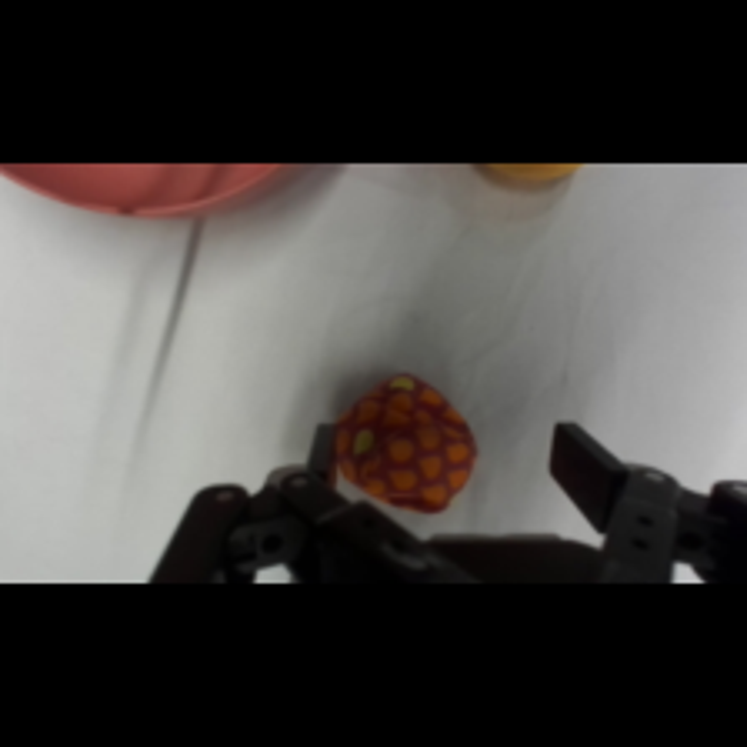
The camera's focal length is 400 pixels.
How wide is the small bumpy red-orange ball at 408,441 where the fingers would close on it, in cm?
Best guess: 6.0 cm.
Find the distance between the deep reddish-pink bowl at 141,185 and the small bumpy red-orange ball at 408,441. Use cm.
approx 17.4 cm
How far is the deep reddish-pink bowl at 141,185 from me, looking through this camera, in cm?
Its depth is about 19.2 cm.
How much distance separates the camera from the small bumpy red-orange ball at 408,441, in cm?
That's 17.1 cm.
